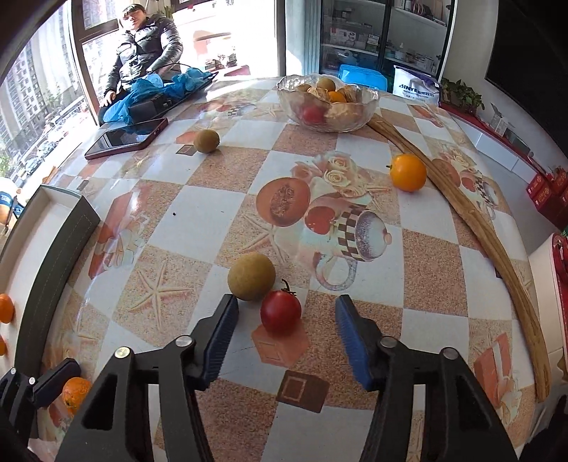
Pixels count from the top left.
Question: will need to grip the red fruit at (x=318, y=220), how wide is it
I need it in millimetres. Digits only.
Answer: 19

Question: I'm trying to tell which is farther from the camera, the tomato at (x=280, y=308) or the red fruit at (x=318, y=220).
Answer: red fruit

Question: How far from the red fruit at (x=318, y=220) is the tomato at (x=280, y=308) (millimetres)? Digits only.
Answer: 76

